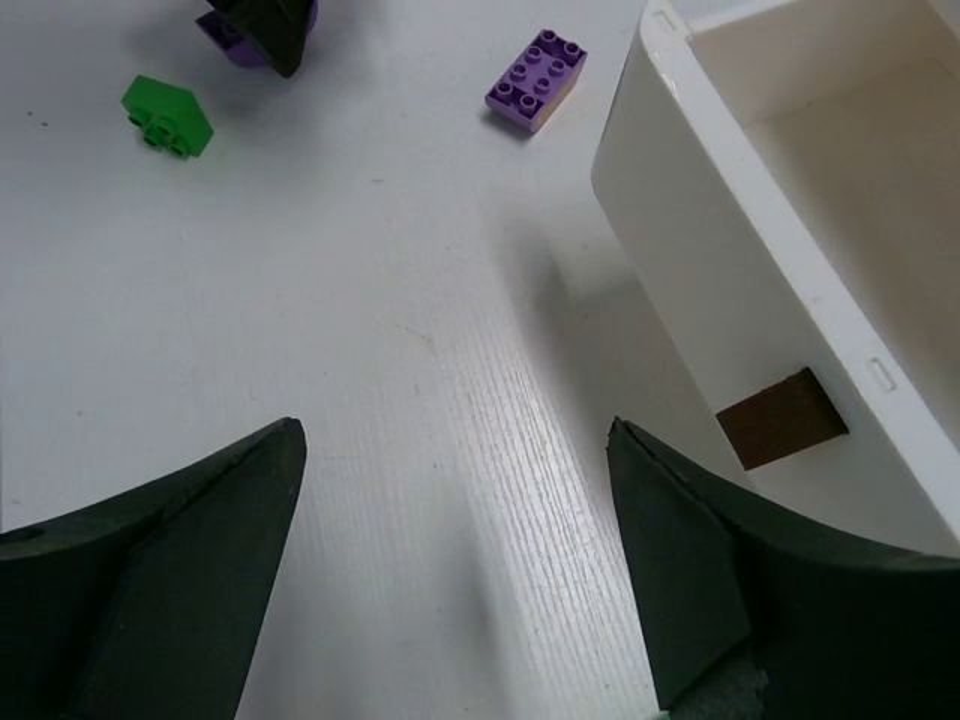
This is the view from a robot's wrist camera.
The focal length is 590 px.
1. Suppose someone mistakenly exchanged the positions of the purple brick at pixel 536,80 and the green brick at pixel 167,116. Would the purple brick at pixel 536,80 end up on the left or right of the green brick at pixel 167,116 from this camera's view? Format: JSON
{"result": "left"}
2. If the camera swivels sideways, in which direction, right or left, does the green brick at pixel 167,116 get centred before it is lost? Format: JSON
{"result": "left"}
